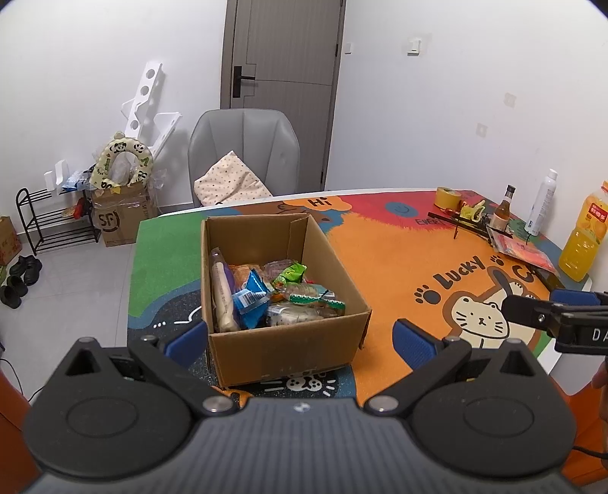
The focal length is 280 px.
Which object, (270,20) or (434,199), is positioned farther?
(270,20)

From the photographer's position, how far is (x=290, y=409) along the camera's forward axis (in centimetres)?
5.4

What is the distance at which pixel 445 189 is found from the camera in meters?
0.779

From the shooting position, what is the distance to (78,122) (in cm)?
132.8

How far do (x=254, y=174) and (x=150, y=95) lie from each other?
104.7cm

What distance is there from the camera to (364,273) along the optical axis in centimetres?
48.0

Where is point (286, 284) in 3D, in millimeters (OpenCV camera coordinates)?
(-18, 37, 350)

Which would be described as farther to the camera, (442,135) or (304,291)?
(442,135)

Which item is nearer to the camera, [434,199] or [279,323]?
[279,323]

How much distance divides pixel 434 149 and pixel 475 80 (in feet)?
1.392

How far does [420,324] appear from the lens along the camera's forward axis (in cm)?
38.7

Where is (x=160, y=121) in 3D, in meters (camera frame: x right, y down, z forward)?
(-0.911, -0.870, 1.535)

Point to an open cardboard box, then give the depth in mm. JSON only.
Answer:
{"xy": [289, 338], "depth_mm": 246}

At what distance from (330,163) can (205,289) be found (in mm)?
2164

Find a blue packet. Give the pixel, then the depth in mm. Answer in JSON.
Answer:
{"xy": [248, 300], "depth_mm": 307}

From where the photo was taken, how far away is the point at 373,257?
0.522 metres

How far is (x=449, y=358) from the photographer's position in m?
0.072

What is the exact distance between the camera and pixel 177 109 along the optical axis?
162.2 centimetres

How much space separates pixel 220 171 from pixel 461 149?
3.492ft

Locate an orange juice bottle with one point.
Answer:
[583, 235]

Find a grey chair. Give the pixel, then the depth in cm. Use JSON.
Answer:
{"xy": [242, 152], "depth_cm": 116.8}
